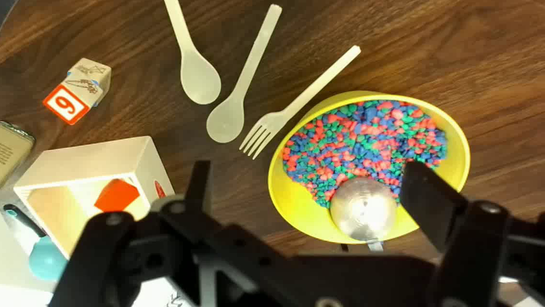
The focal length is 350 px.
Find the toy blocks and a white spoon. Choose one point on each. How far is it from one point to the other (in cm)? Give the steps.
Toy blocks: at (87, 80), depth: about 31.1 cm
White spoon: at (184, 37), depth: about 31.8 cm
Difference across the image: about 9.3 cm
Depth difference = 31.8 - 31.1 = 0.7 cm
Straight-line distance = sqrt(difference across the image^2 + depth difference^2) = sqrt(9.3^2 + 0.7^2) = 9.3 cm
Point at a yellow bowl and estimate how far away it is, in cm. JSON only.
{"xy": [294, 201], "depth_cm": 37.1}
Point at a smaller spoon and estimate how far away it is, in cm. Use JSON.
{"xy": [242, 83], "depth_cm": 33.5}
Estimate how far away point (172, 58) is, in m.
0.334
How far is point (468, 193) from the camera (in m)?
0.413
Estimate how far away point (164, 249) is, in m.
0.114
